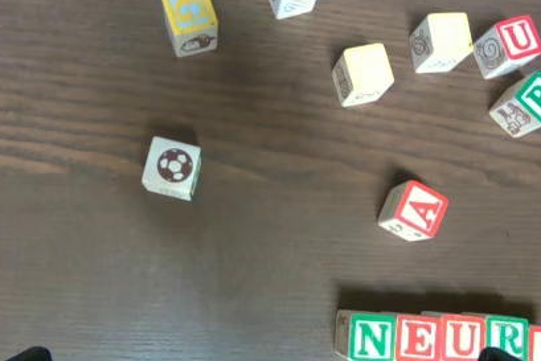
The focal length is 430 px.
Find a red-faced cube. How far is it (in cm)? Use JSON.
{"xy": [410, 218], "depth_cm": 27.7}
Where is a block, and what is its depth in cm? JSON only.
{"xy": [187, 4], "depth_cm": 27.8}
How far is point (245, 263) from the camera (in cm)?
29.1
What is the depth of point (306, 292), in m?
0.293
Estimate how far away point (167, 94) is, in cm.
30.1
